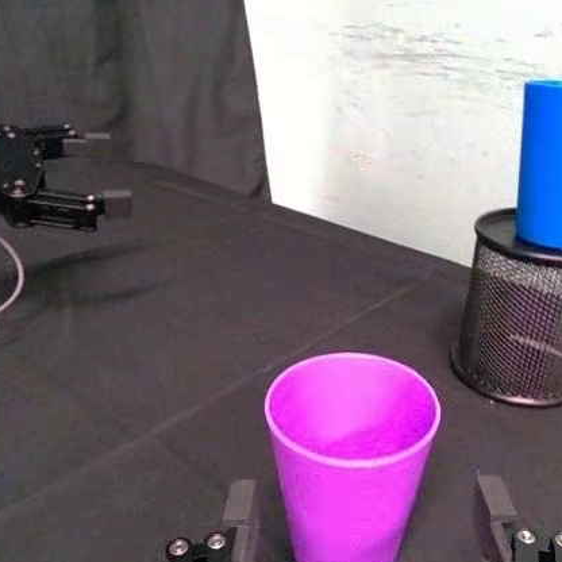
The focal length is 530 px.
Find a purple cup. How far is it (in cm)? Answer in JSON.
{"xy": [353, 418], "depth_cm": 23.2}
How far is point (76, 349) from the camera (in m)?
0.367
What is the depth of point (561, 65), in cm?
63.2
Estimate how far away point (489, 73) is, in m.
0.697
